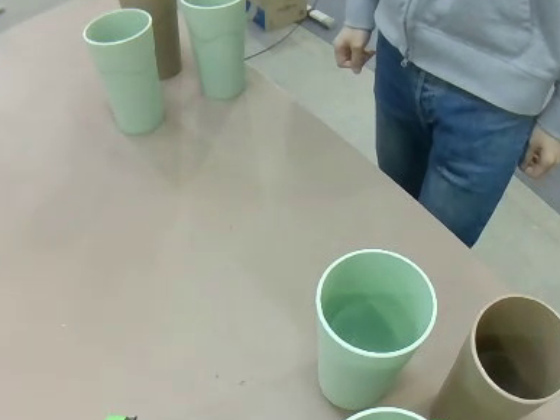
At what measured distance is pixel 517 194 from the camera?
1.886m

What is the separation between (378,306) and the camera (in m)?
0.426

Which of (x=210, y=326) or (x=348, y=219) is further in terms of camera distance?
(x=348, y=219)

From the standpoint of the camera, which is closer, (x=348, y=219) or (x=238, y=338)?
(x=238, y=338)

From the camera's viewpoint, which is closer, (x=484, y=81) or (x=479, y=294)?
(x=479, y=294)

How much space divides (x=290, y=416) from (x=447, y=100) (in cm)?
57.6

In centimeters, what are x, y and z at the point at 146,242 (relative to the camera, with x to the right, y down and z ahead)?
(-15.7, 3.7, 59.9)

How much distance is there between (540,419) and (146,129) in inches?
24.37

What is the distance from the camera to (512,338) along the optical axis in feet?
1.280

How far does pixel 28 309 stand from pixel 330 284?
366 mm

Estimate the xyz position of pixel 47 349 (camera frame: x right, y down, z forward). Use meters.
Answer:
(-0.253, 0.148, 0.509)

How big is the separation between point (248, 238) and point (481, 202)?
52.0cm

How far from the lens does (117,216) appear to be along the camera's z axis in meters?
0.625

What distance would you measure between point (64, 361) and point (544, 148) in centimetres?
75.9

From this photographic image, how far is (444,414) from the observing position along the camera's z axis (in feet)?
1.361

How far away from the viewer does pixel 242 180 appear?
2.164 ft

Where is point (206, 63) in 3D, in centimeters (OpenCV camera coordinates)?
(-10.2, -21.0, 71.4)

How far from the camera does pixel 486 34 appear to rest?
2.202ft

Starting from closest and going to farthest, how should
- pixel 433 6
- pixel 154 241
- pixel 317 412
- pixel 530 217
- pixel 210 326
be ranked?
pixel 317 412, pixel 210 326, pixel 154 241, pixel 433 6, pixel 530 217

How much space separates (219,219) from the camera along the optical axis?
24.40 inches

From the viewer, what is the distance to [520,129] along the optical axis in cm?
78.2

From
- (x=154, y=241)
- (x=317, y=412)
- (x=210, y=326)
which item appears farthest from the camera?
(x=154, y=241)

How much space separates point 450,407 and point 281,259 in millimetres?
258
